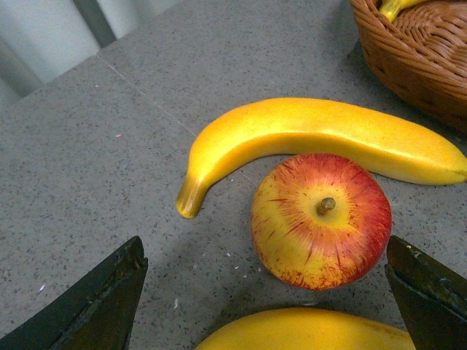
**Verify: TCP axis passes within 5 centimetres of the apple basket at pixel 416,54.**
No

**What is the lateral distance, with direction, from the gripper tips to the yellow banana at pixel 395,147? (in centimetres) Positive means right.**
9.5

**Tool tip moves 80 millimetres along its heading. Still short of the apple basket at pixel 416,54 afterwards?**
Yes

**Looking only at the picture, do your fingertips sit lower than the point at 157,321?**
No

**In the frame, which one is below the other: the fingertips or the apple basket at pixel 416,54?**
The fingertips

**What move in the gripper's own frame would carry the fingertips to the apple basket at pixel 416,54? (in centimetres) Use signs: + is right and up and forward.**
[10.6, 4.7, 11.8]

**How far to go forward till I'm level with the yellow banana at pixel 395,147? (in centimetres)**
9.4

